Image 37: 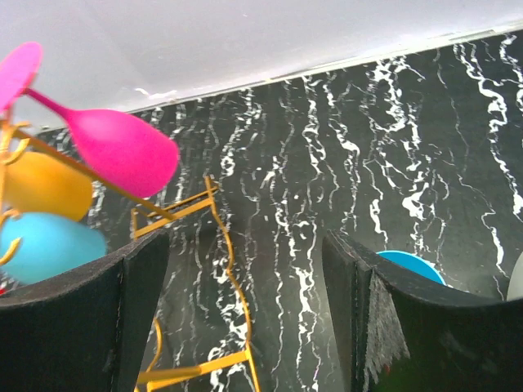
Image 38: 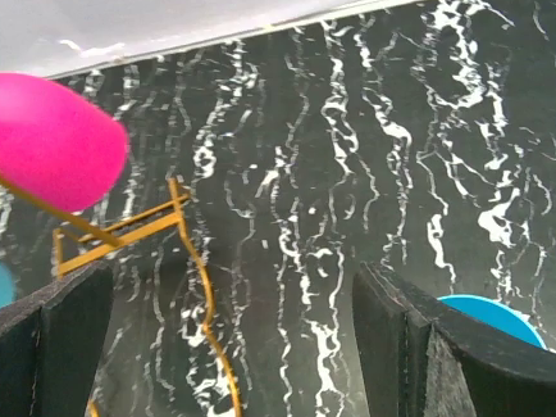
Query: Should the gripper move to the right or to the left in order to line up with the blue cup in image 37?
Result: right
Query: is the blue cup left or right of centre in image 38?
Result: right
